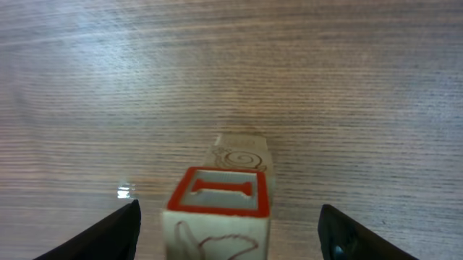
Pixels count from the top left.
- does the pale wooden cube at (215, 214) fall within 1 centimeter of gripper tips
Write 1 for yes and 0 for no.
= 0
